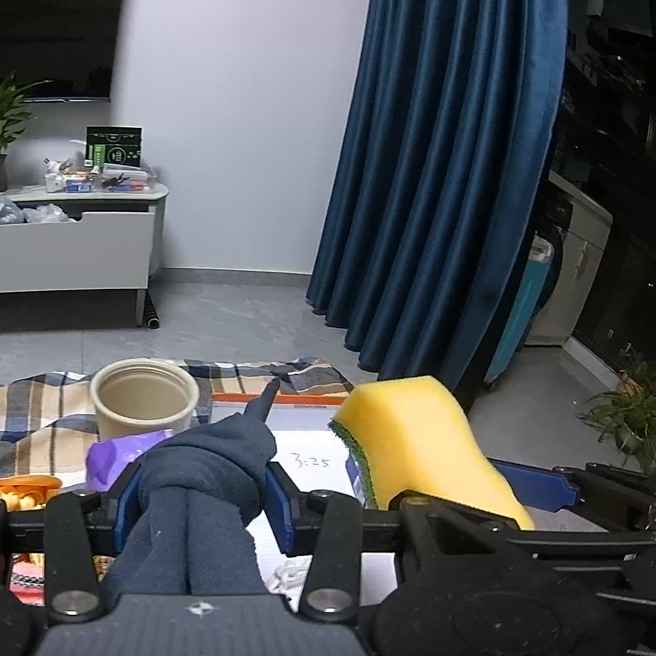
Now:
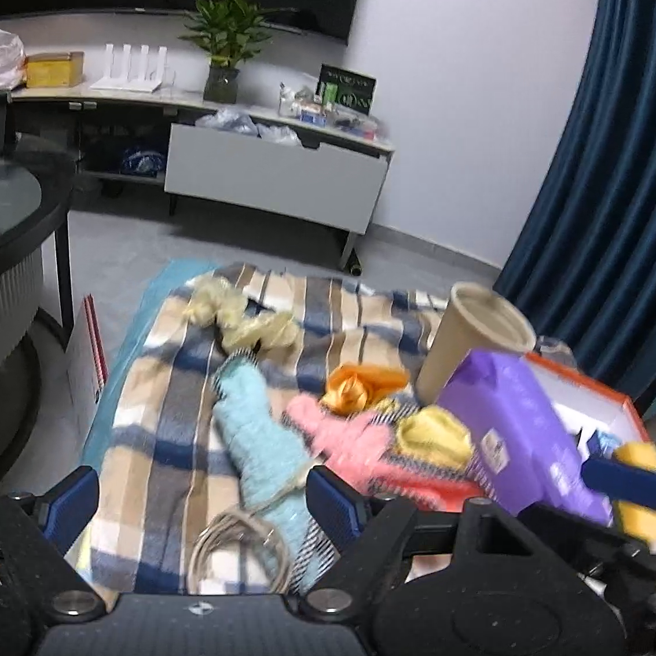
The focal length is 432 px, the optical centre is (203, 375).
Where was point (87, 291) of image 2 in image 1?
out of view
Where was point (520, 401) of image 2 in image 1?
hidden
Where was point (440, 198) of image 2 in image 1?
[233, 226]
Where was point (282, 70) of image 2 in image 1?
[51, 142]
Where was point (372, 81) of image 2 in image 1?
[138, 131]
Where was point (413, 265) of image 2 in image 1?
[218, 299]
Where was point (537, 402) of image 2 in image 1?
hidden
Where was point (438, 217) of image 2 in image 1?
[235, 244]
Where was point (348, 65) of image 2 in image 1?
[113, 121]
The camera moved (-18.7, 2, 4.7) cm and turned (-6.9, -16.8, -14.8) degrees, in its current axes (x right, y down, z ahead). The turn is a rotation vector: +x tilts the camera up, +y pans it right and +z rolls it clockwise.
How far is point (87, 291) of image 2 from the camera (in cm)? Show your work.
Match in image 1: out of view, so can't triangulate
Depth by eye ≈ 109.3 cm
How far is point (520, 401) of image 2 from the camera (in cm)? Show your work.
Match in image 1: hidden, so can't triangulate
Depth by eye ≈ 23.2 cm
